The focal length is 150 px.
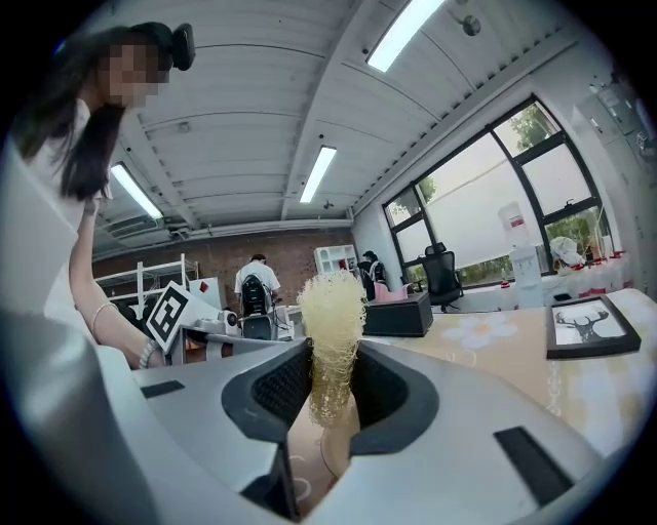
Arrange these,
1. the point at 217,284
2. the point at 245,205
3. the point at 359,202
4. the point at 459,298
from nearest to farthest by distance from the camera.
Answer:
the point at 459,298, the point at 217,284, the point at 245,205, the point at 359,202

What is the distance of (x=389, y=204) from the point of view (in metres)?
3.227

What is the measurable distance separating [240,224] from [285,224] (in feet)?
3.448

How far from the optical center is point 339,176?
106.23 inches

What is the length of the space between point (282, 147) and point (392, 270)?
2.984 metres

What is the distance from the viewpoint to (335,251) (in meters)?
3.709

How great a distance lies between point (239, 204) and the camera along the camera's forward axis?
266.4 centimetres

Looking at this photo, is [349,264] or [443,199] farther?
[349,264]

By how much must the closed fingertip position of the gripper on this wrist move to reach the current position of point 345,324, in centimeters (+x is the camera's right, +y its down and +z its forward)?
(1.5, -1.6, -1.9)

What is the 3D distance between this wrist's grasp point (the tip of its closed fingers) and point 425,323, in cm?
38.0

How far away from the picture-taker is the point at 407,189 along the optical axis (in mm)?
2752

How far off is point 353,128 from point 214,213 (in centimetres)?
298.9

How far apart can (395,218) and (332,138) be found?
2081mm

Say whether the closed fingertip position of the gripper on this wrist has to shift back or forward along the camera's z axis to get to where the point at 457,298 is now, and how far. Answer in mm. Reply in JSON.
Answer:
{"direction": "forward", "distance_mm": 1535}

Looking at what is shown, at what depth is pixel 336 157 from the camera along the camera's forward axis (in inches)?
86.81

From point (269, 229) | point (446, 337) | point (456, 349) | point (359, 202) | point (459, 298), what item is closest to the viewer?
point (456, 349)

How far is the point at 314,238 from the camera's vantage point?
3755mm

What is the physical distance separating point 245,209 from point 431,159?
3591 mm

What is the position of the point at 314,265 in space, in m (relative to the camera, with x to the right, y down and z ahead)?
(-0.382, 0.075, 3.549)

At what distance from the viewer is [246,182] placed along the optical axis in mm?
2219

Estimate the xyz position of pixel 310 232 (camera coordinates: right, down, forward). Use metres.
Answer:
(-0.510, -0.732, 3.759)

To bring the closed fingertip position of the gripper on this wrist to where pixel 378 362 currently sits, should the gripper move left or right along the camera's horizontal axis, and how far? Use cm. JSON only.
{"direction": "right", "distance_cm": 3.1}

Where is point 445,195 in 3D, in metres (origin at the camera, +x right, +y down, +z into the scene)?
(1.938, -1.135, 2.169)

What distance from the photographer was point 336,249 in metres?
3.731

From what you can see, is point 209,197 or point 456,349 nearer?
point 456,349

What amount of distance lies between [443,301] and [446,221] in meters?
1.426

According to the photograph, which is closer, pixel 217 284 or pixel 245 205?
pixel 217 284
